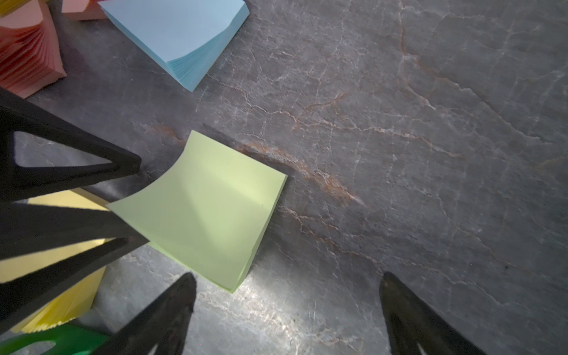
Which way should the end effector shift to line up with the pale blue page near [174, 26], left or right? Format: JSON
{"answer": "left"}
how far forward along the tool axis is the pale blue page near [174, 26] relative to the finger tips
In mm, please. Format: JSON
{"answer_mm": 112}
